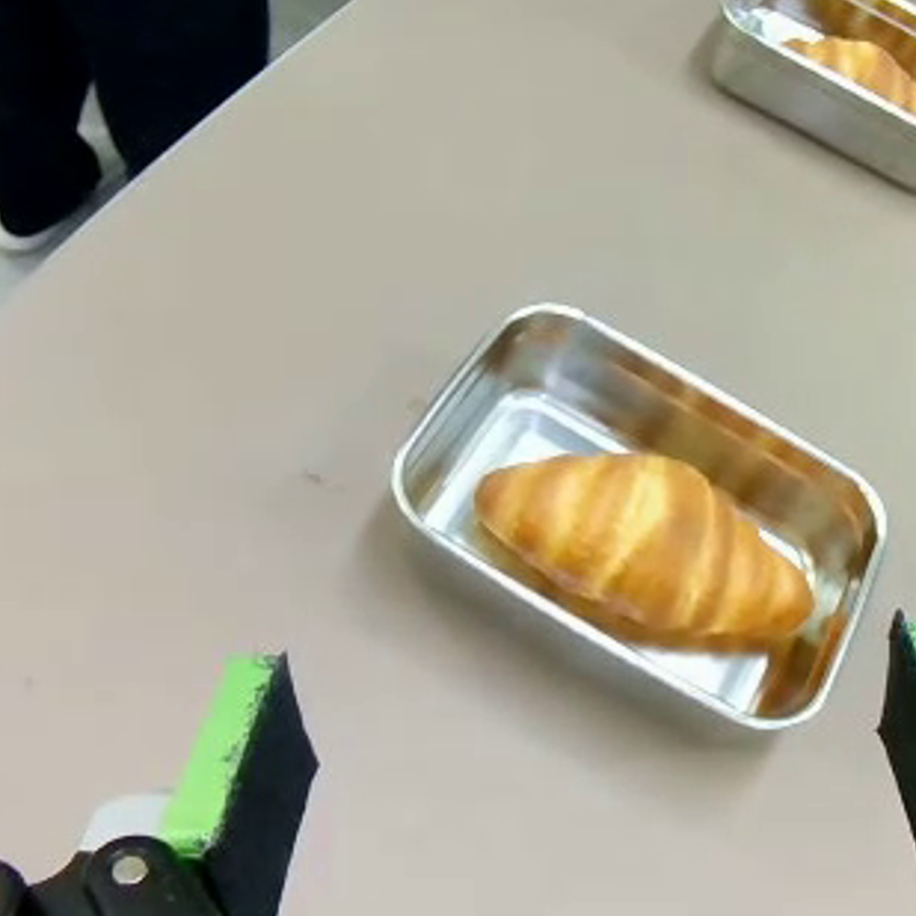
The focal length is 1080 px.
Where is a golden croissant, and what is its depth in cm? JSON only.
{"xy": [632, 538], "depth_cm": 42.0}
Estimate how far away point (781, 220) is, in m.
0.61
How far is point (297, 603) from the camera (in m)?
0.41
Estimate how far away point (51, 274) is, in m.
0.47
